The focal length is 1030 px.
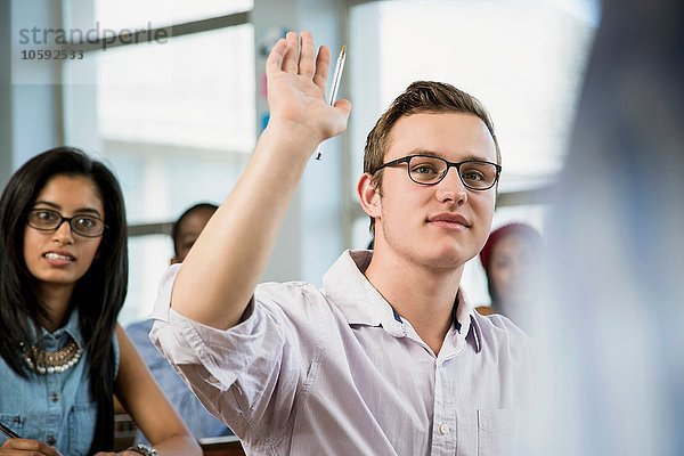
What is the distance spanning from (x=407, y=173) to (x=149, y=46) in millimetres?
4443

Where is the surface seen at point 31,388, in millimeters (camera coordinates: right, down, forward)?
(-672, 347, 2221)

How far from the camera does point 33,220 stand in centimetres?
244

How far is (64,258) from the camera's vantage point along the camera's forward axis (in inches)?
94.3

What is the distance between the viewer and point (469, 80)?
397 centimetres

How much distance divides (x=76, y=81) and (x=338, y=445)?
4.82 meters

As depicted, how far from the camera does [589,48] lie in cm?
32

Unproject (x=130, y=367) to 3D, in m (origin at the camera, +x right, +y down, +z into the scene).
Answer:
(-0.50, 0.33, 2.42)

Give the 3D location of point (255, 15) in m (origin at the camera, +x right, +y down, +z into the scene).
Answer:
(-0.42, -1.04, 5.03)

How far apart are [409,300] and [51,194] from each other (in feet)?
4.01

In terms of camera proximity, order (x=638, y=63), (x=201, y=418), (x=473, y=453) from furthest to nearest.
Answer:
1. (x=201, y=418)
2. (x=473, y=453)
3. (x=638, y=63)

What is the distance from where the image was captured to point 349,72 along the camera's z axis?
5137 millimetres

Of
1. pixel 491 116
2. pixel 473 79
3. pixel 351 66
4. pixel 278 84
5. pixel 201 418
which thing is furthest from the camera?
pixel 351 66

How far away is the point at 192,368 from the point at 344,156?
409 cm

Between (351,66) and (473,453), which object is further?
(351,66)

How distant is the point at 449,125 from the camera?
1583mm

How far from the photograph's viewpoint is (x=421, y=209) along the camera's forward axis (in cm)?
148

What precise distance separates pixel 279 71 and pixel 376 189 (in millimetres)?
717

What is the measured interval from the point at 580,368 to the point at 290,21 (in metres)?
4.77

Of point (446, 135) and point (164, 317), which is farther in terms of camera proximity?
point (446, 135)

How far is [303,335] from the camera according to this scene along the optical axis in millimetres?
1349

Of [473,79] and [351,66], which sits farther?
[351,66]

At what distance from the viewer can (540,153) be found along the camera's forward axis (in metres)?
0.34
